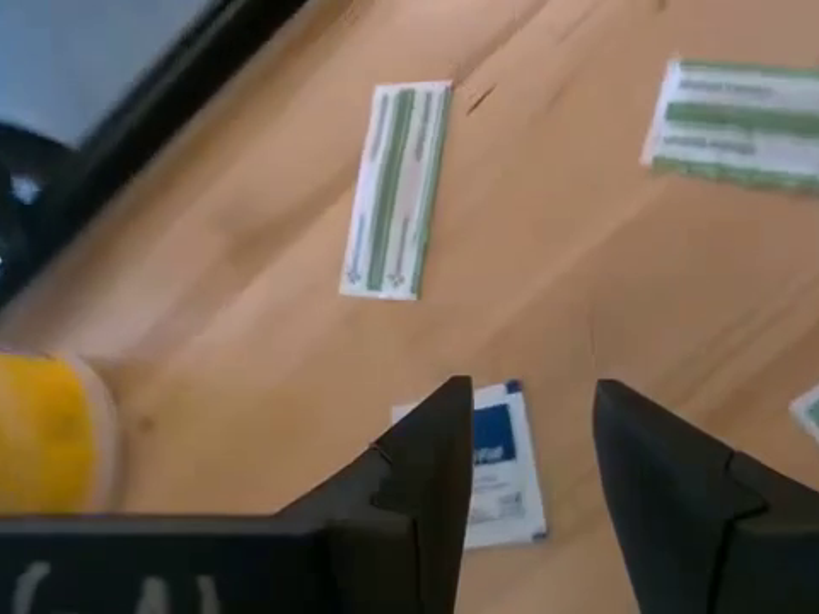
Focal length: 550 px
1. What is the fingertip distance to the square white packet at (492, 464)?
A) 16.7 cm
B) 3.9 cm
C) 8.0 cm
C) 8.0 cm
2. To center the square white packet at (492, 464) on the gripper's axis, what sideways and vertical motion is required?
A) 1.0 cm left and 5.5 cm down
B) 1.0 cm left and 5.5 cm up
A) 1.0 cm left and 5.5 cm down
